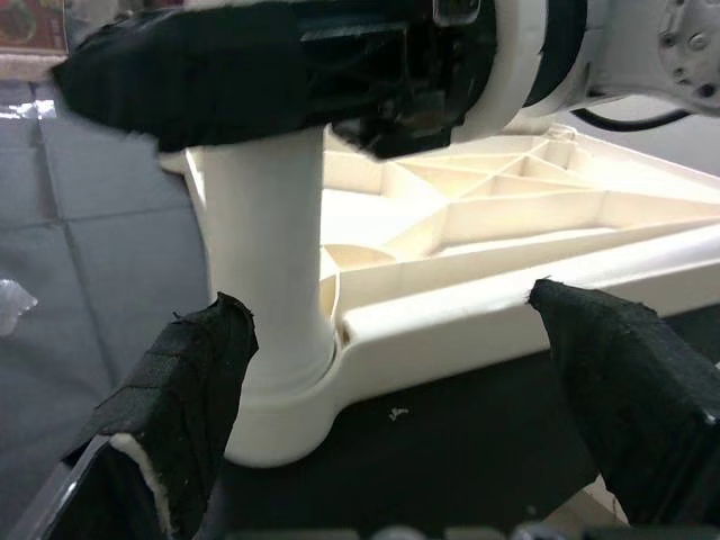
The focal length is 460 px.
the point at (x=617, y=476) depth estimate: 2.9 inches
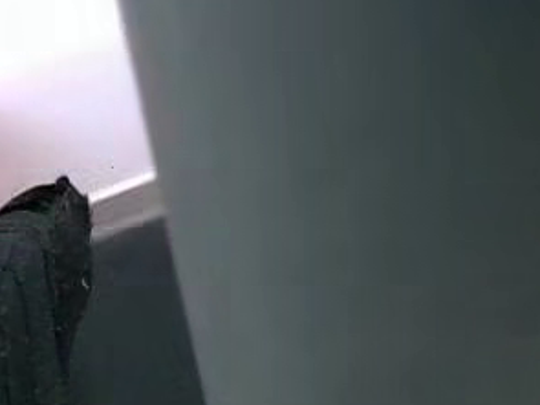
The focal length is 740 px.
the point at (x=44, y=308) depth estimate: 3.3 inches
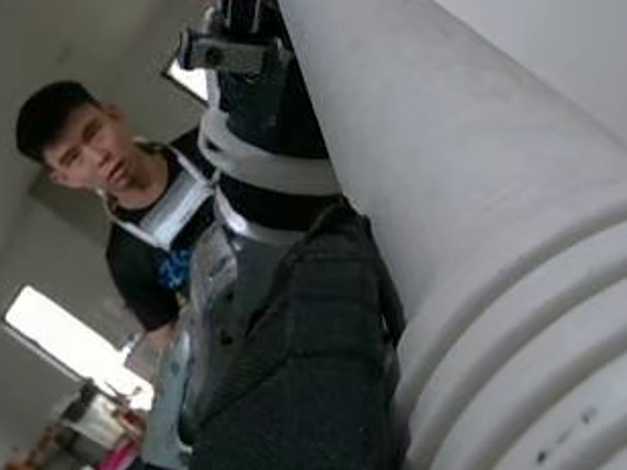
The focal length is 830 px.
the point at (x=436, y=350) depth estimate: 2.8 inches
